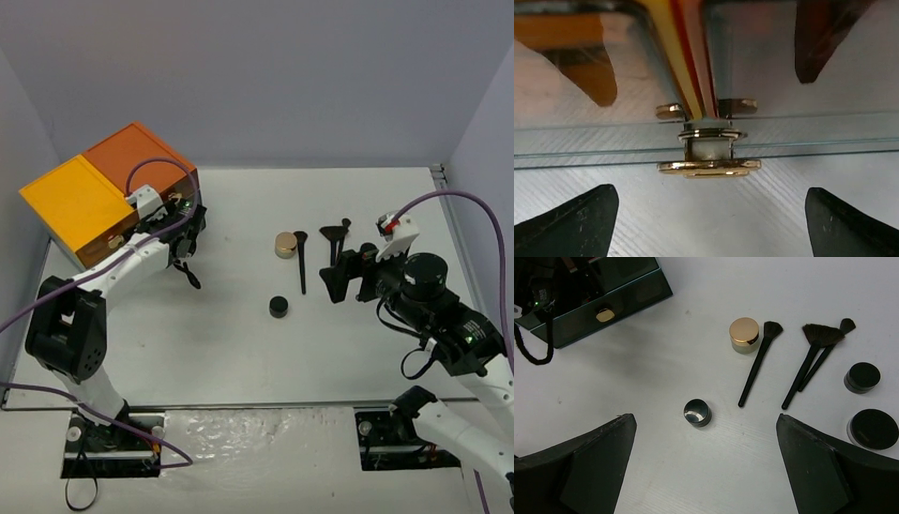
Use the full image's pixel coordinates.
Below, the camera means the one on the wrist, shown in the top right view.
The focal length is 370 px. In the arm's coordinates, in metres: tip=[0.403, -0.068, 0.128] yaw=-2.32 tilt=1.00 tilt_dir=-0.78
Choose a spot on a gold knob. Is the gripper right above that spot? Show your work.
Gold knob: at (707, 168)
Going straight down, the gripper lands at: (708, 196)
Offset right in the picture ~ -0.001 m
Offset up in the picture ~ 0.010 m
Picture right, in the arm's axes = (cos(yaw), sin(yaw)) = (cos(-2.32), sin(-2.32)) = (-0.681, -0.732)
Picture up, in the arm's axes = (-sin(yaw), cos(yaw)) = (0.732, -0.681)
Move = offset right * picture right + offset up * picture up = -0.001 * (-0.681, -0.732) + 0.010 * (0.732, -0.681) = (0.008, -0.006) m
Goal = tip + move = (0.403, -0.068) + (0.008, -0.006) = (0.411, -0.074) m
Length of the move = sqrt(0.008**2 + (-0.006)**2) = 0.010 m
Lined up (within 0.02 m)? 0.010 < 0.02, so yes
